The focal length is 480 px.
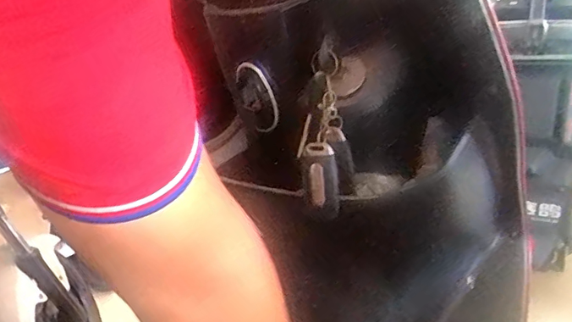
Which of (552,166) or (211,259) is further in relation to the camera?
(552,166)

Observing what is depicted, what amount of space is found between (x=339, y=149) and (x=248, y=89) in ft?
0.329

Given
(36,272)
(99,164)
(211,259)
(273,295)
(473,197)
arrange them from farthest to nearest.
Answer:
(36,272) > (473,197) > (273,295) > (211,259) > (99,164)

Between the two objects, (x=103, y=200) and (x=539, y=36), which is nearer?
(x=103, y=200)

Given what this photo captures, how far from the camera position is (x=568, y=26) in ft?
3.428

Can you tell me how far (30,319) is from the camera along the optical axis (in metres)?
0.942

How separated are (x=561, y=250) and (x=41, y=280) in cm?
121.9

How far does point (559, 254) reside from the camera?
3.992ft

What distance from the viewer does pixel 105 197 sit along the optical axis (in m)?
0.209

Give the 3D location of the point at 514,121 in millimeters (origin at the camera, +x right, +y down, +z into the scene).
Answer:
(202, -35, 429)

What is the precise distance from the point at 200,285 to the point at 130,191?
3.33 inches

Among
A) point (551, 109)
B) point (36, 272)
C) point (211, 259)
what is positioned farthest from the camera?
point (551, 109)

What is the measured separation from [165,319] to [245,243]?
2.46 inches

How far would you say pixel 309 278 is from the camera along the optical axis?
1.603 ft

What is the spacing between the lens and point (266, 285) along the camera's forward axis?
0.295 metres

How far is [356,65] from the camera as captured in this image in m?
0.406

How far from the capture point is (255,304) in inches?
11.36

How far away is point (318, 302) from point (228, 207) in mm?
257

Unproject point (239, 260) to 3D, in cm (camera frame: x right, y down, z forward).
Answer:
(-2.8, 5.9, 28.2)

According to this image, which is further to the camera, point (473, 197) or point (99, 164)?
point (473, 197)

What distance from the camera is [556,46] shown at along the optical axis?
113.1 cm

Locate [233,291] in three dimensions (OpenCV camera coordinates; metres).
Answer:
(-0.031, 0.076, 0.281)
